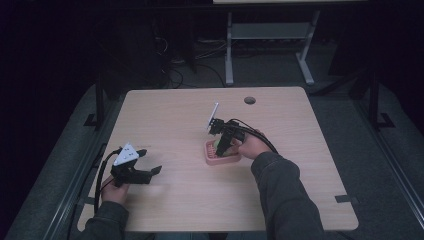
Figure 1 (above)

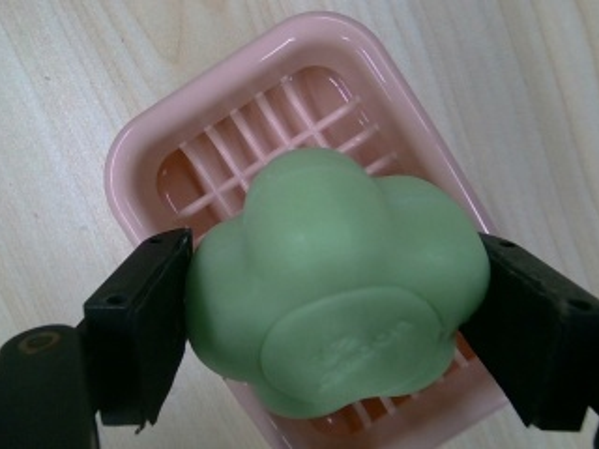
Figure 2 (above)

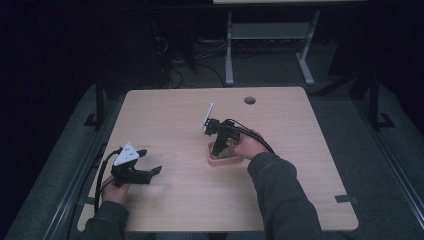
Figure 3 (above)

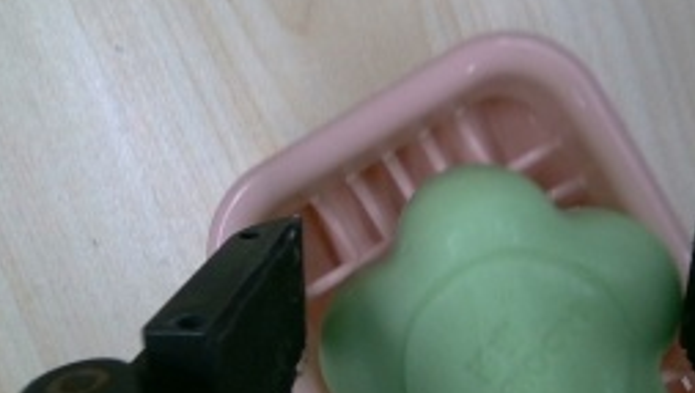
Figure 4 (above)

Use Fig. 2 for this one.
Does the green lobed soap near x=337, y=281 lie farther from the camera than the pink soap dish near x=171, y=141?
no
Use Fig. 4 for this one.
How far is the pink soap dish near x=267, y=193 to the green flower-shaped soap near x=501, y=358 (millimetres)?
They're about 68 millimetres apart.
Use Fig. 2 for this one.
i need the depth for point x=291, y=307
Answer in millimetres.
That's 67 millimetres.
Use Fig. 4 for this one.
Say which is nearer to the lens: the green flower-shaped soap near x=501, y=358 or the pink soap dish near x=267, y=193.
That would be the green flower-shaped soap.
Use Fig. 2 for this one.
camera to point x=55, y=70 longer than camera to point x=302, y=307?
yes
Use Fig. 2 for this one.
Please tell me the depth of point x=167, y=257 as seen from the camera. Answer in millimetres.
Roughly 77 millimetres.
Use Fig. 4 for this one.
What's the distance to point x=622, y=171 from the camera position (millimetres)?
132 millimetres, roughly.
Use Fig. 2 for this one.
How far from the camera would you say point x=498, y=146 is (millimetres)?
The camera is 144 millimetres from point x=498, y=146.
